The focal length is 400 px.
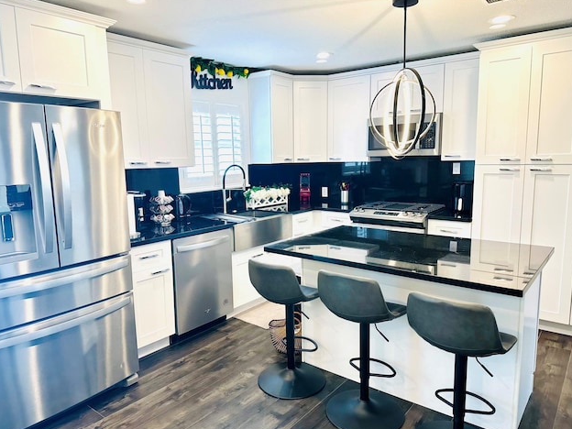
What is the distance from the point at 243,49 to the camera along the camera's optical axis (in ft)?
11.9

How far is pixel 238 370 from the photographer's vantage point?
292 centimetres

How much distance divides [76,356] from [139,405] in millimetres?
515

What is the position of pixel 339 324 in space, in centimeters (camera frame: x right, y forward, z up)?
(37, 274, -76)

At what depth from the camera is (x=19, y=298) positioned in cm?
213

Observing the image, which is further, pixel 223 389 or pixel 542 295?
pixel 542 295

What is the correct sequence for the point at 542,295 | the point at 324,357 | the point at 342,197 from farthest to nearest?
the point at 342,197, the point at 542,295, the point at 324,357

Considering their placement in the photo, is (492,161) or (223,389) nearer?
(223,389)

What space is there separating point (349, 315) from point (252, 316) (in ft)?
6.27

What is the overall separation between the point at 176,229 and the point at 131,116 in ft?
3.21

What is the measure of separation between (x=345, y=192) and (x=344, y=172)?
32 centimetres

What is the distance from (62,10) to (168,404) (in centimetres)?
256

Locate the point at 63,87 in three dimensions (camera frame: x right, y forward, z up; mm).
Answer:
(-1403, 2488, 801)

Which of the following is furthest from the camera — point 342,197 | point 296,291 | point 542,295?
point 342,197

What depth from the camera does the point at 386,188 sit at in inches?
190

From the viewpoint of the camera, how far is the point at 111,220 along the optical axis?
2553 millimetres

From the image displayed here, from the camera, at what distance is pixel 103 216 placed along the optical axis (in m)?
2.51

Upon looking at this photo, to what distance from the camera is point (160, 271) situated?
3.09m

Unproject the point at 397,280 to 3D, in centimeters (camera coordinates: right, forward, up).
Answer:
(68, 240, -40)

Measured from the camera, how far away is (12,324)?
2120 millimetres

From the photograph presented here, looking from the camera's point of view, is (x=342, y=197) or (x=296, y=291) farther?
(x=342, y=197)

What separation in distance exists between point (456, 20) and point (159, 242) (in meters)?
2.82

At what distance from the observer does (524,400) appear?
2345 mm
